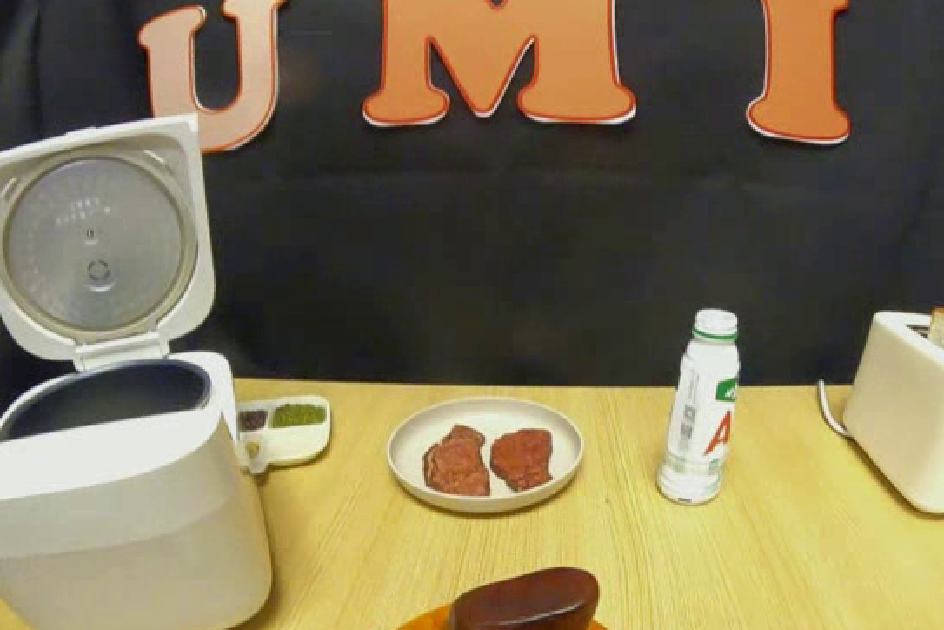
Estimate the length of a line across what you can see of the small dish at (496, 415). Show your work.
True size ≈ 19.3 cm
Edges: (388, 455), (581, 455)
Size in the image = 581 - 388 = 193 px
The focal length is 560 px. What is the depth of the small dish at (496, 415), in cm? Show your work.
Depth = focal length × true size / size in the image = 560 × 19.3 / 193 = 56.0 cm
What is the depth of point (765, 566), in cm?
35.6
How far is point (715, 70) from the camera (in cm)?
57.7
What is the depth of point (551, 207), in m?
0.692
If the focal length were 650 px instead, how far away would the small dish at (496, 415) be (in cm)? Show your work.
Depth = focal length × true size / size in the image = 650 × 19.3 / 193 = 65.0 cm
